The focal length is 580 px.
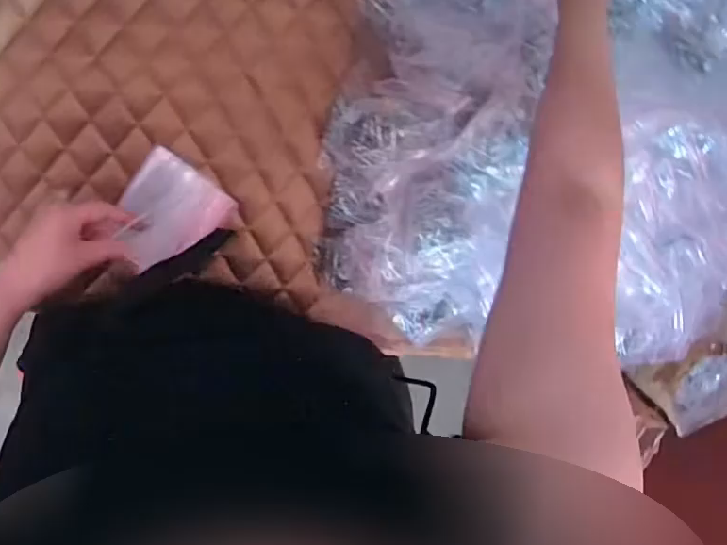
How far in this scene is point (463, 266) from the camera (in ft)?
2.096

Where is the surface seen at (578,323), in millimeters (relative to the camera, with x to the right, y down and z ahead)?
(132, 34, 338)

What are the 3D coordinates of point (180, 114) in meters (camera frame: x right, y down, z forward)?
(-0.185, -0.161, 0.557)

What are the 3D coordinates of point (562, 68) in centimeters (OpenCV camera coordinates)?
(17.1, -15.9, 44.0)

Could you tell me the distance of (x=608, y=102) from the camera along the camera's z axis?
0.428m

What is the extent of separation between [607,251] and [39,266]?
0.434 meters

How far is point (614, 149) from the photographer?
1.338 ft

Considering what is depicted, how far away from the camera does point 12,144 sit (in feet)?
1.688

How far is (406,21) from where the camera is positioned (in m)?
0.544

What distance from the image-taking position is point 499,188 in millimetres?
581

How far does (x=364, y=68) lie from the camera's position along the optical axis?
0.592 meters

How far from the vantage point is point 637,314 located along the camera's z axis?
780 mm

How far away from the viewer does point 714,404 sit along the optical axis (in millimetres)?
1347
